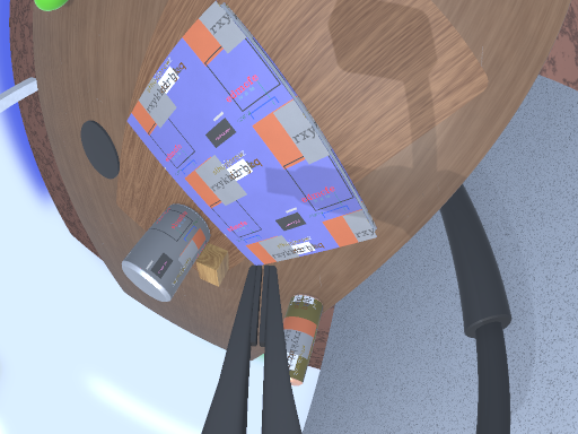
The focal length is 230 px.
Range to the spot at pixel column 200, row 309?
1. 184 mm 2. 564 mm 3. 322 mm
2
As seen in the photo, which lies farther from the camera: the block seen at column 212, row 265 or the can seen at column 167, row 252?
1. the can 2. the block
2
the depth at the coaster seen at column 99, row 149?
1. 632 mm 2. 259 mm 3. 166 mm 4. 405 mm
2
